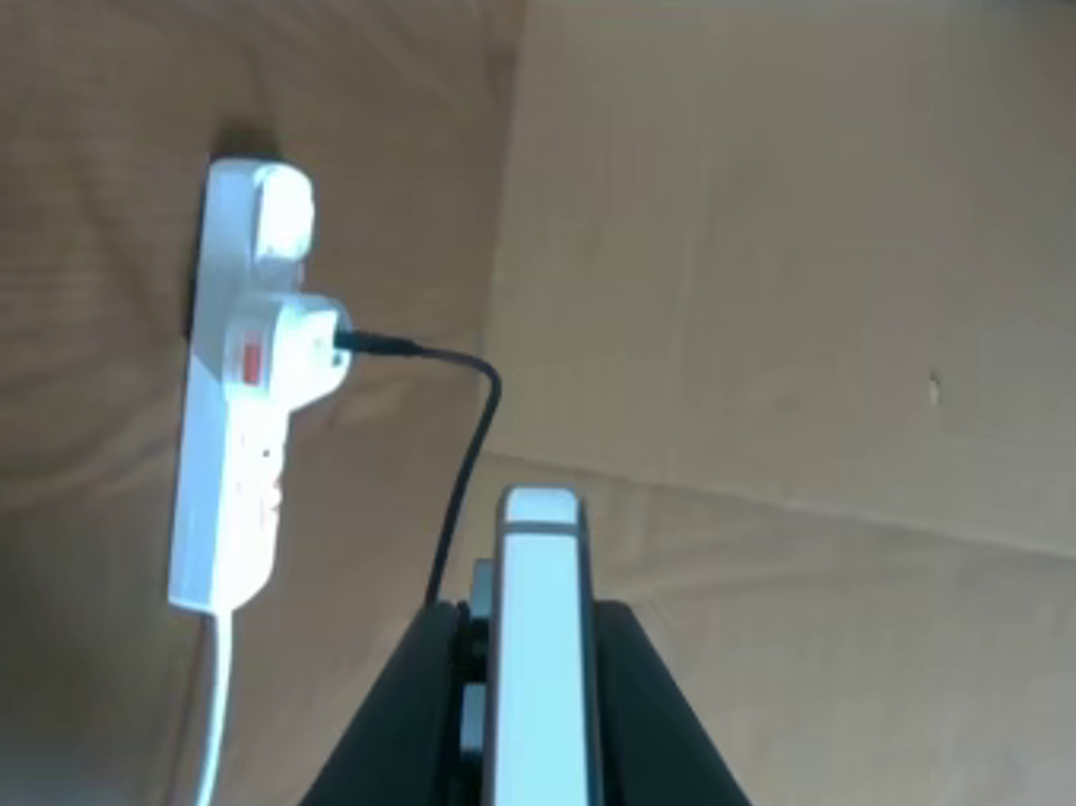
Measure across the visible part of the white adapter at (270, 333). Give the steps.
True size ≈ 20.8 cm
Endpoints: (246, 601), (286, 165)
Size in the image = sqrt((286 - 246)^2 + (601 - 165)^2) = 438 px
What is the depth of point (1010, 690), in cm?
75.3
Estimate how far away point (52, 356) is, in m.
0.381
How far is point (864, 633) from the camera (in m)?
0.786
